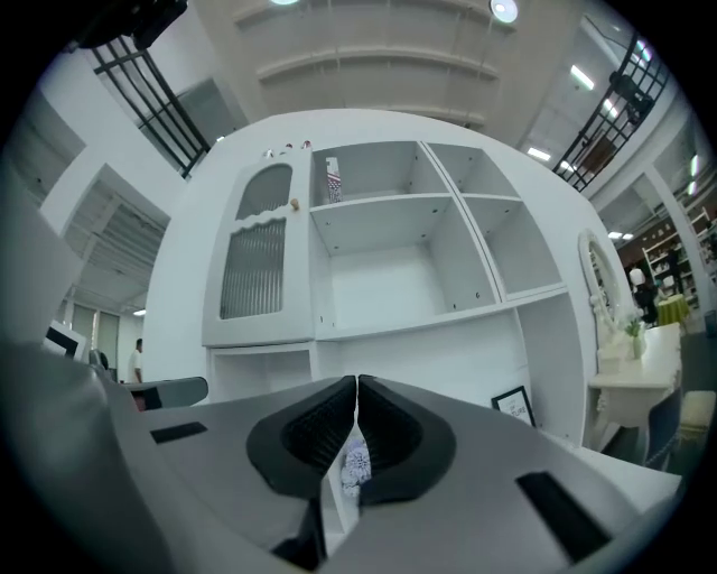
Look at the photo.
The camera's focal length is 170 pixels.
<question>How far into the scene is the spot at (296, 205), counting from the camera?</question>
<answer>38.4 cm</answer>
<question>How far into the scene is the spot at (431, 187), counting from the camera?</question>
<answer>50.0 cm</answer>
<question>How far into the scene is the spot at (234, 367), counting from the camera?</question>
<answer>38.2 cm</answer>
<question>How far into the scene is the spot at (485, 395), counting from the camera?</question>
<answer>45.4 cm</answer>
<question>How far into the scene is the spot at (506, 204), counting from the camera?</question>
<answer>41.9 cm</answer>
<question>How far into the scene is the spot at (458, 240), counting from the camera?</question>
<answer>41.9 cm</answer>
